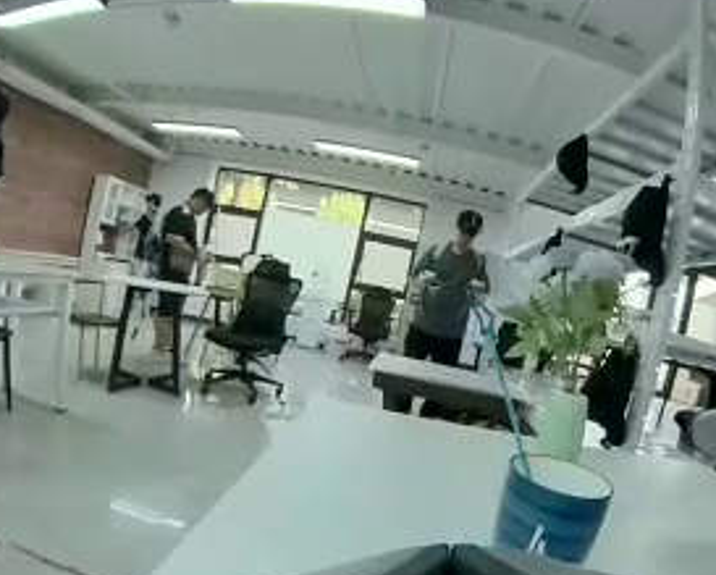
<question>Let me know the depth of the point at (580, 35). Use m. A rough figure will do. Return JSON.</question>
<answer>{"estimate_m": 2.35}</answer>
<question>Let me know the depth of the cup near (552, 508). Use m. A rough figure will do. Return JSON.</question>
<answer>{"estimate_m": 0.22}</answer>
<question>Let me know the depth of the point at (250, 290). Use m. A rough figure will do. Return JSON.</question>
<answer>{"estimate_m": 3.78}</answer>
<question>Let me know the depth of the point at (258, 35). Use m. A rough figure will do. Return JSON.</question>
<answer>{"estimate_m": 3.69}</answer>
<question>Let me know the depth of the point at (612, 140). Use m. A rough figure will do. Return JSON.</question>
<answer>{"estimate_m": 1.66}</answer>
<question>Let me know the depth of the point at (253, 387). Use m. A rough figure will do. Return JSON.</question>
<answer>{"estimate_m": 3.32}</answer>
